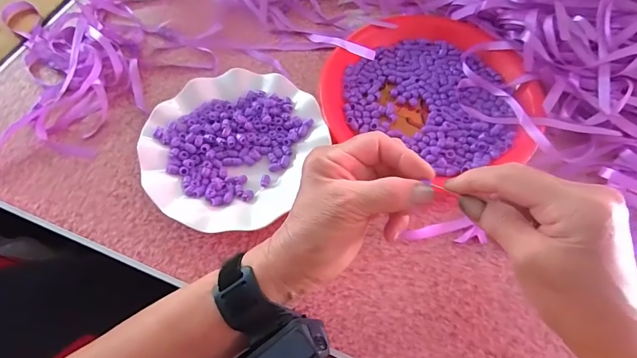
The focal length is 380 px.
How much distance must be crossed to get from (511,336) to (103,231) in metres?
0.377

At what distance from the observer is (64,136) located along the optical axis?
0.406 metres

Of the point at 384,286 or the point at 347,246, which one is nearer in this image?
the point at 347,246

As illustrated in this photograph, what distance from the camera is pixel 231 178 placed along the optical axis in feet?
1.211

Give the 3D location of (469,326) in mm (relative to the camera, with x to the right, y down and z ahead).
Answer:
(127, 125, 317)

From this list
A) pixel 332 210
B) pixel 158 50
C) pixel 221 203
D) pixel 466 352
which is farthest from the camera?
pixel 158 50

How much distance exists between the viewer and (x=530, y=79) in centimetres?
41.4

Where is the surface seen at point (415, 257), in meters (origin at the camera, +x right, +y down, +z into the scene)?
(0.090, 0.072, 0.346)

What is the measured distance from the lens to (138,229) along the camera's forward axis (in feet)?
1.174

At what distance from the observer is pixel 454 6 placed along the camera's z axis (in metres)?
0.454

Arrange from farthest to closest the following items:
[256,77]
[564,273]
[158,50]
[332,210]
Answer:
[158,50]
[256,77]
[332,210]
[564,273]

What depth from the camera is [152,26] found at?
48.8 cm

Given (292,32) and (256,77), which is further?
(292,32)

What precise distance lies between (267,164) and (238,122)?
0.058 metres

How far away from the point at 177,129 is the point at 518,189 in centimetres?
31.6

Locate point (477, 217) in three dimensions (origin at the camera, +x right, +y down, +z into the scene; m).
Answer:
(0.109, 0.026, 0.258)

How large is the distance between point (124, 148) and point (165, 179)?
7.9 centimetres

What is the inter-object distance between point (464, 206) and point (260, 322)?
6.57 inches

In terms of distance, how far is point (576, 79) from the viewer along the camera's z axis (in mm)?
382

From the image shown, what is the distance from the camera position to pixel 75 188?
0.382 m

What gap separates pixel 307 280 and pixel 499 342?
17.3 cm

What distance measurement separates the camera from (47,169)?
390mm

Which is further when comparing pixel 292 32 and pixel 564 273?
pixel 292 32
